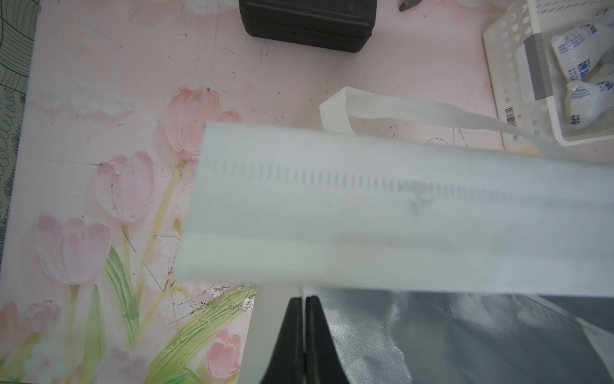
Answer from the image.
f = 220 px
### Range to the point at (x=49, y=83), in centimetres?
That's 30.7 cm.

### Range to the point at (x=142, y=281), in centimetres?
That's 31.7 cm.

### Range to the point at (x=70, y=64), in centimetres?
That's 31.0 cm.

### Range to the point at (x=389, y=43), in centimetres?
That's 35.7 cm.

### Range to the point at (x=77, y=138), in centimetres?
That's 31.0 cm.

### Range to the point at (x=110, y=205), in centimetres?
That's 31.4 cm.

